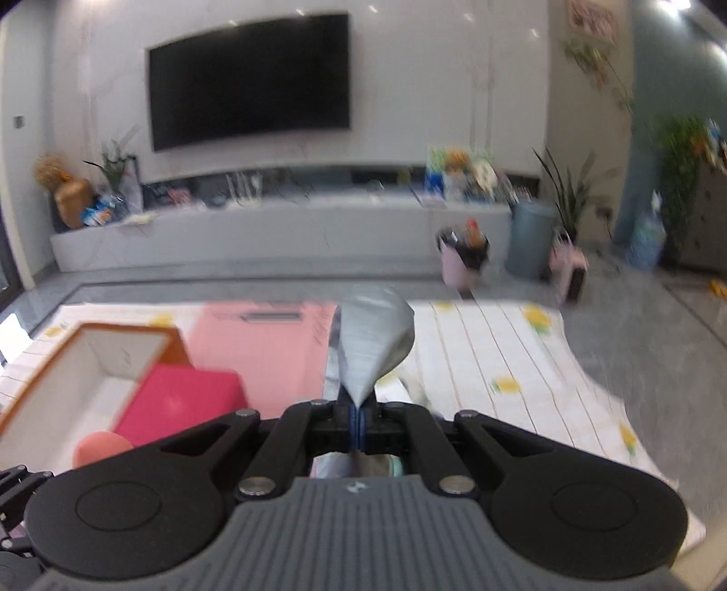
The low TV bench located at (x=272, y=222) — depth?
a. 6 feet b. 10 feet c. 2 feet d. 3 feet
a.
Estimate how far the low TV bench located at (x=272, y=222) lies from the pink ball located at (x=98, y=448) in the physical scene.
a. 8 feet b. 3 feet c. 5 feet
c.
Is the grey cloth located at (x=370, y=345) in excess of 0.7 feet from the lens?
a. Yes b. No
b.
Is the pink ball located at (x=98, y=448) less than 0.4 feet from the camera?
a. Yes b. No
b.
